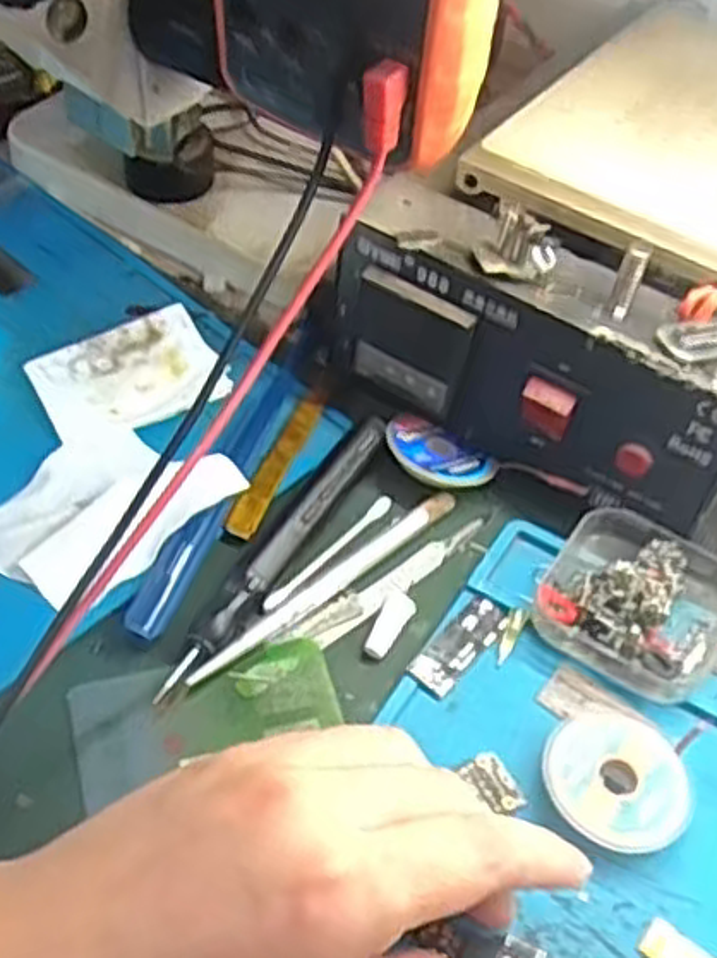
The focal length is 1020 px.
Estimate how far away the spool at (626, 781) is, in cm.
32.1
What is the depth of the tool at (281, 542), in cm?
37.2
